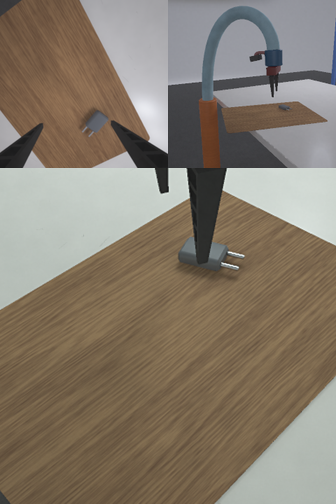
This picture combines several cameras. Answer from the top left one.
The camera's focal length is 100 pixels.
[request] At what distance from the camera does the charger at column 96, row 122 appear? Use cm. Return JSON.
[reply] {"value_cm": 22.4}
[request] At what distance from the camera does the point at column 55, row 29 appear? Use cm. Return JSON.
[reply] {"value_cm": 20.5}
[request] At what distance from the camera does the point at column 154, row 85 appear? Use cm. Return JSON.
[reply] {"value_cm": 23.9}
[request] At what distance from the camera does the point at column 87, row 35 appear? Use cm. Return JSON.
[reply] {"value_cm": 21.1}
